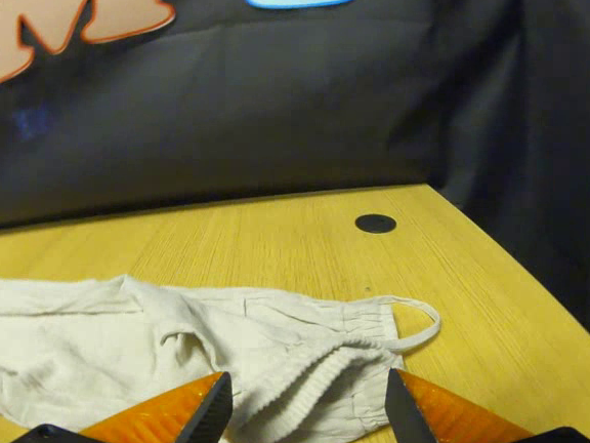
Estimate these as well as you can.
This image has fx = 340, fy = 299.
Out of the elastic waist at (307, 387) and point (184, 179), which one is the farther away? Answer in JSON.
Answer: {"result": "point (184, 179)"}
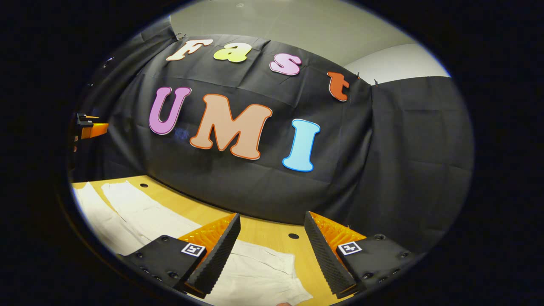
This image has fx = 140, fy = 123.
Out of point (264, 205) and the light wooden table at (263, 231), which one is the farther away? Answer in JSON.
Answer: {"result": "point (264, 205)"}
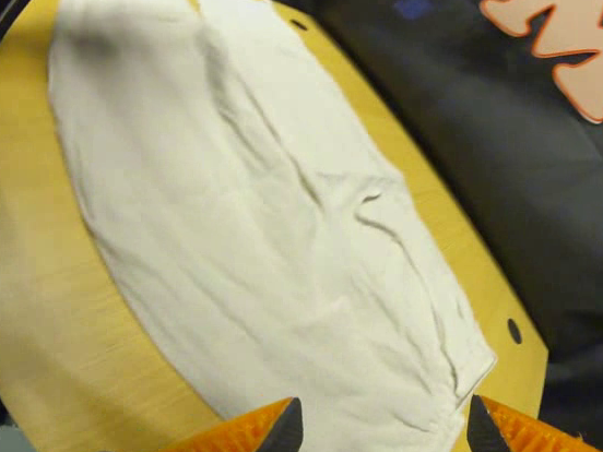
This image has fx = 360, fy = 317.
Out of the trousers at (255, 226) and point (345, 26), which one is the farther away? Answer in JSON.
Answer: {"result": "point (345, 26)"}
